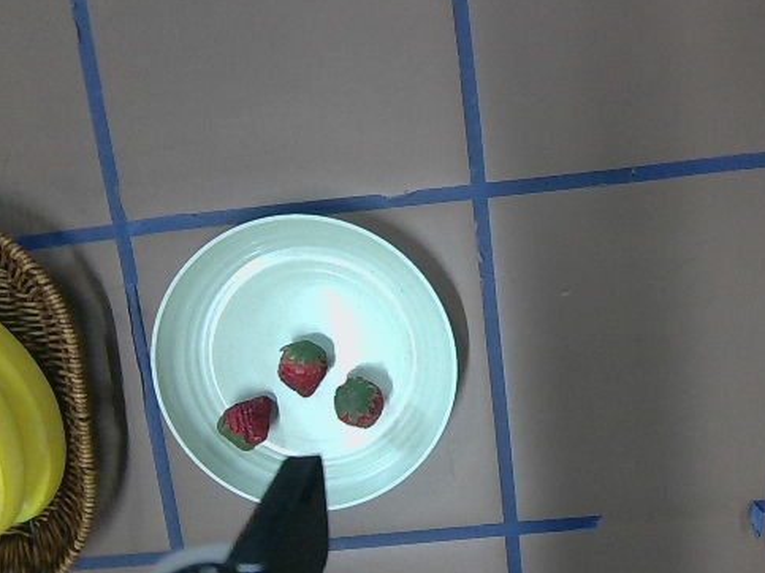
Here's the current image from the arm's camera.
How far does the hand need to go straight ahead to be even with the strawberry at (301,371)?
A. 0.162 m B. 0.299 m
B
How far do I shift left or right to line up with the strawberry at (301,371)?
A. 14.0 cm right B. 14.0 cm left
B
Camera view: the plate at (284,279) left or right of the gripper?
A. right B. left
B
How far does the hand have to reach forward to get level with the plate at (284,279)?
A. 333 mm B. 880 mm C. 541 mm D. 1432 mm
A
